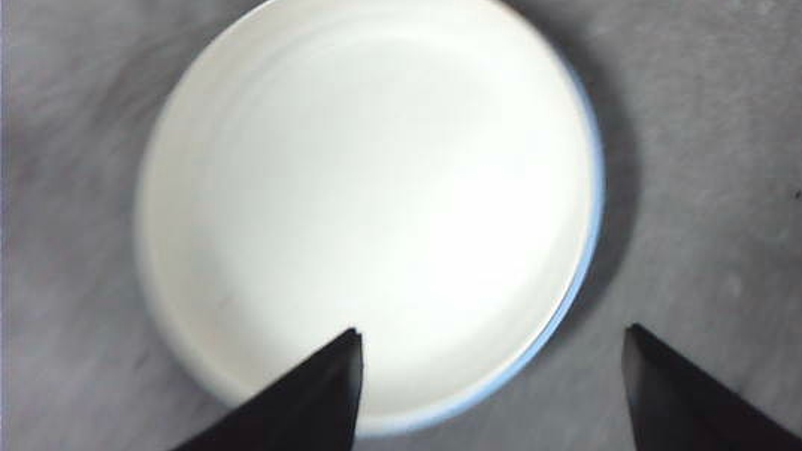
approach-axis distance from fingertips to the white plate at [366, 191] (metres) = 0.185
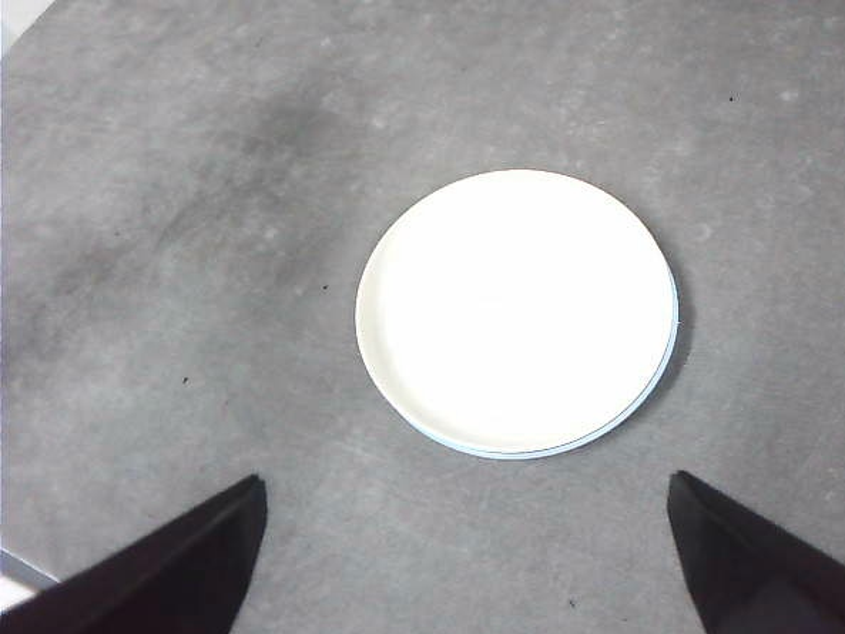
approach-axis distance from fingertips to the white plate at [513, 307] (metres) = 0.315
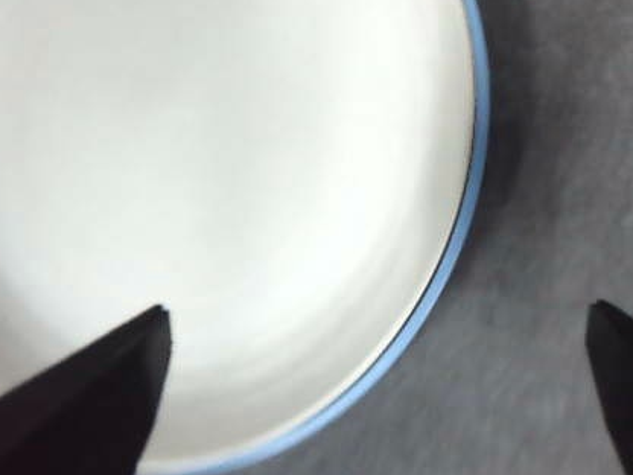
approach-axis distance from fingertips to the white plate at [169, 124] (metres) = 0.117
